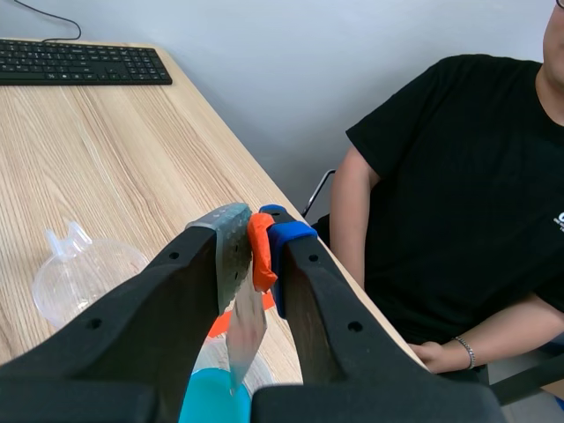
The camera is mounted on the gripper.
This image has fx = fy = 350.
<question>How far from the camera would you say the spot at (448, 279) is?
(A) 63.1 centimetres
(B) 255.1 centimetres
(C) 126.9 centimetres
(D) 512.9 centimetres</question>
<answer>A</answer>
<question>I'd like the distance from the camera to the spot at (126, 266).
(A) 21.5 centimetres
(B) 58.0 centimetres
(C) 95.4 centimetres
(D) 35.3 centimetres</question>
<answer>D</answer>
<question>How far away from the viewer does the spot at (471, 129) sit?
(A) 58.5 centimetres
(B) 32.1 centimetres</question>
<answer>A</answer>
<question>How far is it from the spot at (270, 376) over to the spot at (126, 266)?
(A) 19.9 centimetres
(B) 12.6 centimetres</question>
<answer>A</answer>
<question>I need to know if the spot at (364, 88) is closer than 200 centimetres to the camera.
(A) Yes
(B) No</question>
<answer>A</answer>
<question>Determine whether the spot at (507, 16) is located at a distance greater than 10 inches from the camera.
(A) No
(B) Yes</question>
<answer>B</answer>
